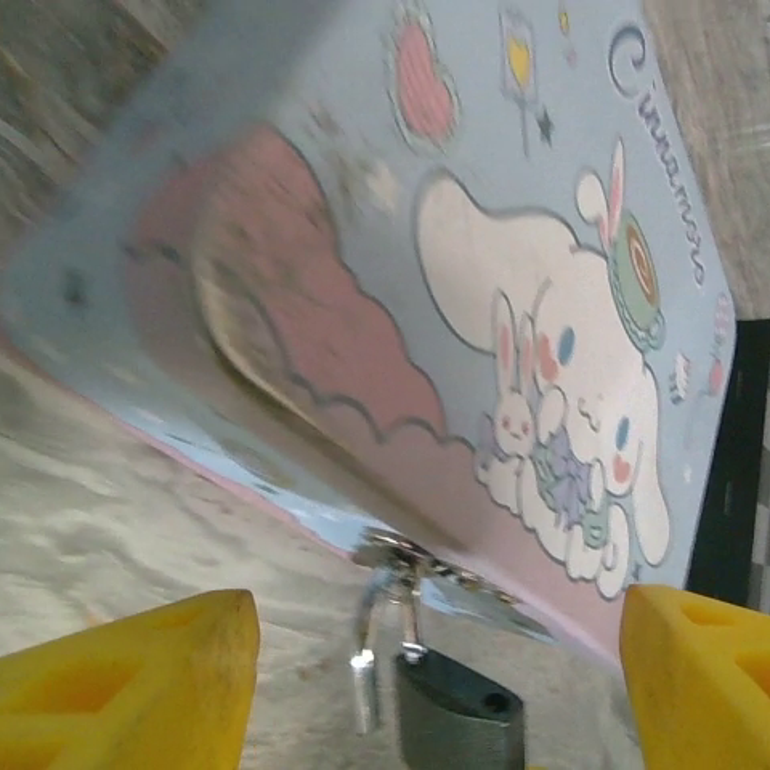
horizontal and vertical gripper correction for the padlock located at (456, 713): Right 0.4 centimetres, down 4.2 centimetres.
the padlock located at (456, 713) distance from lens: 12.5 centimetres.
